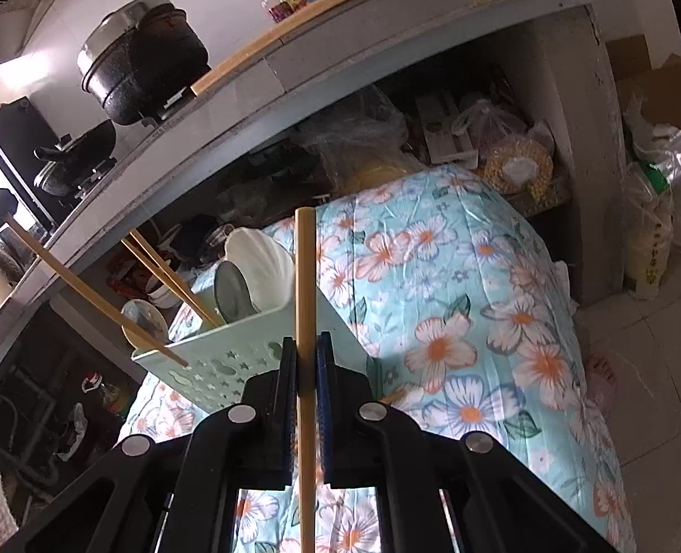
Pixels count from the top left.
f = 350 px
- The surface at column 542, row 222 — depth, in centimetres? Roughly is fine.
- about 68 centimetres
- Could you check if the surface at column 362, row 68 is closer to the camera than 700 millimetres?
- yes
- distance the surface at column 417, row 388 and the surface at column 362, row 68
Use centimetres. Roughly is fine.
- about 40 centimetres
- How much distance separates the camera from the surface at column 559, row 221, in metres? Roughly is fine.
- about 0.64 metres
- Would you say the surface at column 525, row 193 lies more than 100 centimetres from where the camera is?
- no
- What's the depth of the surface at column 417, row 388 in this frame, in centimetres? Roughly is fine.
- about 28 centimetres
